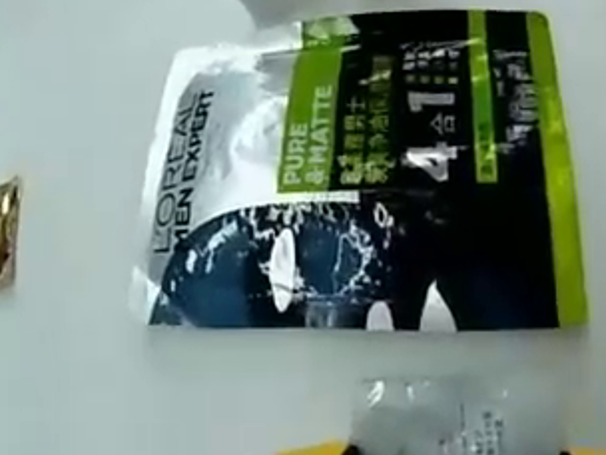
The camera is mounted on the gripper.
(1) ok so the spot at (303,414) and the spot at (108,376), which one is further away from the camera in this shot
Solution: spot at (108,376)
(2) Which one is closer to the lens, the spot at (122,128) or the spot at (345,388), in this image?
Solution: spot at (345,388)
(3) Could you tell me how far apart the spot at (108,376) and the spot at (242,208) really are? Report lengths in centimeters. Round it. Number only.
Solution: 9
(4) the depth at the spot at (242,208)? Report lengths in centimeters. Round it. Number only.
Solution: 15
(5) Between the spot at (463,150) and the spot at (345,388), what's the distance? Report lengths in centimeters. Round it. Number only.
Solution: 8
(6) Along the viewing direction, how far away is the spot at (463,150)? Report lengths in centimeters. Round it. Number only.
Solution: 13
